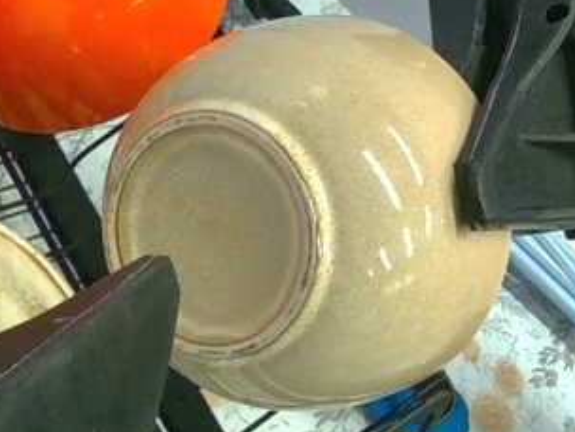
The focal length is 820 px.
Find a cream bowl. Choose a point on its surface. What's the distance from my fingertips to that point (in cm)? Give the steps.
Where the fingertips would meet: at (387, 263), depth ≈ 14.9 cm
Cream bowl: at (280, 180), depth ≈ 18.1 cm
Ahead = object depth - fingertip depth = 18.1 - 14.9 = 3.2 cm
Right of the fingertips ≈ -2.4 cm
Down from the fingertips ≈ -1.4 cm
Distance = √(ahead² + right² + down²) = √(3.2² + (-2.4)² + (-1.4)²) = 4.2 cm
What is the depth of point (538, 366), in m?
0.653
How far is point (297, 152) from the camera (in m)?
0.182
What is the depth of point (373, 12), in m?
0.840
